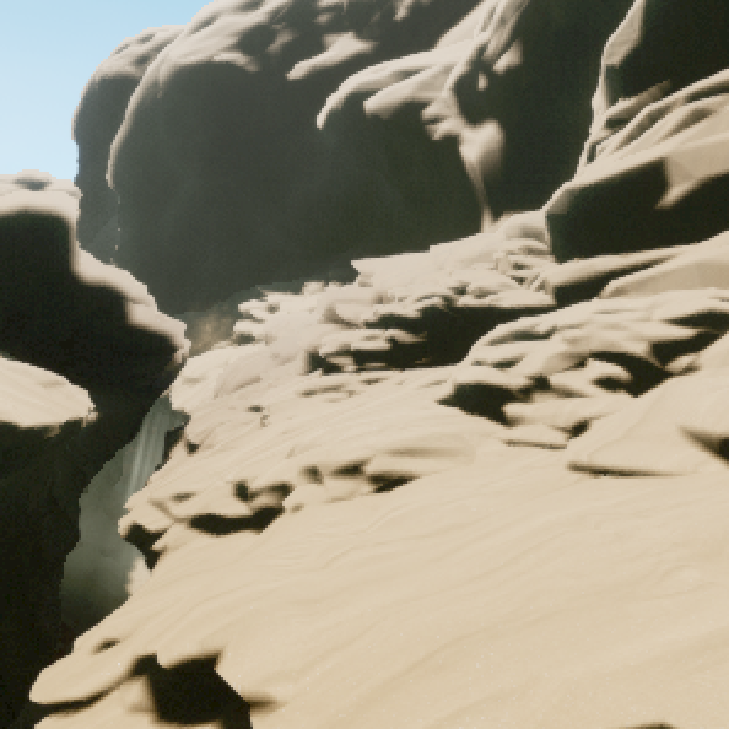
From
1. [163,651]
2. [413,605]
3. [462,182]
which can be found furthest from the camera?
[462,182]

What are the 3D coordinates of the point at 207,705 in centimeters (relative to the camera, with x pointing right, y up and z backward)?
(-136, -288, -655)

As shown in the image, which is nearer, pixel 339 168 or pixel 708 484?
pixel 708 484

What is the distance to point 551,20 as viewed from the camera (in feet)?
127

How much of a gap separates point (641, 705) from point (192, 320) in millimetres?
52778

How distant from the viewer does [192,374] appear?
40.7 m

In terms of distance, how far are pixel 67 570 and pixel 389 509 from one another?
92.8ft

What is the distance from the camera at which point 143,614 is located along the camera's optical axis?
8507 mm

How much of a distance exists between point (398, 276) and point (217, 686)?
1668 centimetres

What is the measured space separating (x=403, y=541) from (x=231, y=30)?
214 ft

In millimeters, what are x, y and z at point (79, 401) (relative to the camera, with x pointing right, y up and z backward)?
(-6345, -817, -16594)

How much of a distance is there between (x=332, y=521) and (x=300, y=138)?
4876cm

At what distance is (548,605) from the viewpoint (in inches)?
219

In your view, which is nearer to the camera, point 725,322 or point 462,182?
point 725,322

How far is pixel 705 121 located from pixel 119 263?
6804 centimetres

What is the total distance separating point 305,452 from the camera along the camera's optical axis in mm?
12951

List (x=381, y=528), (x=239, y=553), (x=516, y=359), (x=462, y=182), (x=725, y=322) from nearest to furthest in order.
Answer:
(x=381, y=528), (x=239, y=553), (x=725, y=322), (x=516, y=359), (x=462, y=182)

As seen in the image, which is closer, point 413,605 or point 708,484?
point 413,605

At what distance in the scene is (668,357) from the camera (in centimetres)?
1261

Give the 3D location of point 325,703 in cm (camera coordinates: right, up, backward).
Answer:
(-29, -222, -520)

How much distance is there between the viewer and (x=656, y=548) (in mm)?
6321

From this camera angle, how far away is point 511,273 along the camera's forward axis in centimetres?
2002

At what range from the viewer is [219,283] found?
202 feet
